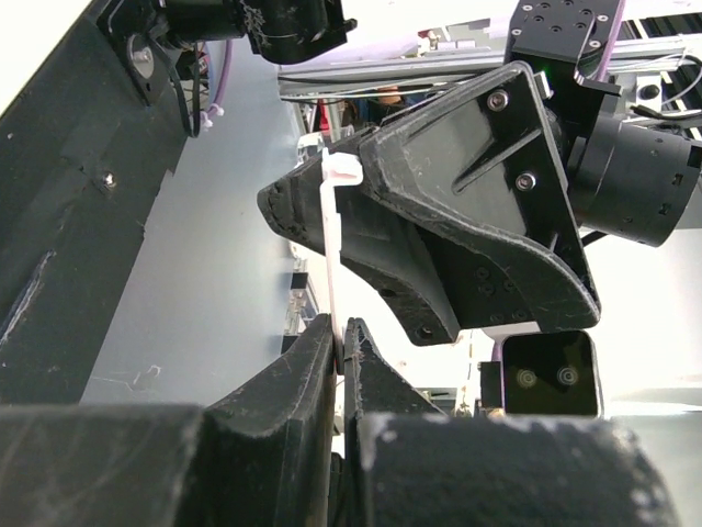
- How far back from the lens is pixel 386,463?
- 0.030 m
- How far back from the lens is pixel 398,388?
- 0.086 m
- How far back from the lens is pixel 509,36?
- 0.277 m
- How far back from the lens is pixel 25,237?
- 0.259 m
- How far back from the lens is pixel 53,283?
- 0.275 m
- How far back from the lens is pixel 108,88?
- 0.331 m
